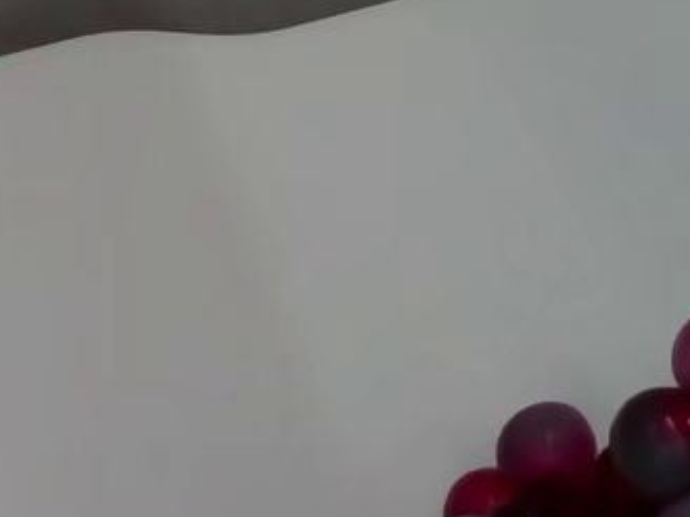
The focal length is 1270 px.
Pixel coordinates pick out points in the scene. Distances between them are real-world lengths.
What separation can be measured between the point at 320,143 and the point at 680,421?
16.6 cm

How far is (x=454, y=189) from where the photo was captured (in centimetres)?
32.0

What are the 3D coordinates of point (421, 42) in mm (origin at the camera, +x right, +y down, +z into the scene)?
(22, -61, 369)

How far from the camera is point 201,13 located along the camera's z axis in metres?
0.403

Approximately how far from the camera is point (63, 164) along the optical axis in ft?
1.116

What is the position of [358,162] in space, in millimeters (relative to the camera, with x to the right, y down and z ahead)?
(3, -25, 332)

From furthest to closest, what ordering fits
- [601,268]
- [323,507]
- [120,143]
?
[120,143], [601,268], [323,507]

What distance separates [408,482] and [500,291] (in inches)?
2.30

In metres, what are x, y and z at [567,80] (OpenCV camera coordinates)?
(0.060, -0.048, 0.350)

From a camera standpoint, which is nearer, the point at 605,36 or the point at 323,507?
the point at 323,507

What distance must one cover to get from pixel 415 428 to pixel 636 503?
7.7cm

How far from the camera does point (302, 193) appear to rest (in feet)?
1.063

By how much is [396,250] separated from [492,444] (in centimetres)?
6.4

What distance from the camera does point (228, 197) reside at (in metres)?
0.325

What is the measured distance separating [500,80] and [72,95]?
4.71 inches

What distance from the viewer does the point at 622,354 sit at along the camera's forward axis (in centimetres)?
27.5

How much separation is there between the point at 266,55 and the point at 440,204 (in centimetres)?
8.4

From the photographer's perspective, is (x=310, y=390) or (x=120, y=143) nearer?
(x=310, y=390)

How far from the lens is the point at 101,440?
26.8cm

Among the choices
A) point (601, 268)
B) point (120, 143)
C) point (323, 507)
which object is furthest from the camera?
point (120, 143)

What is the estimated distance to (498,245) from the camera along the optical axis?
0.304 meters

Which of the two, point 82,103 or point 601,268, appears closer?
point 601,268

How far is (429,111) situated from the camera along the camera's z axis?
34.5 cm
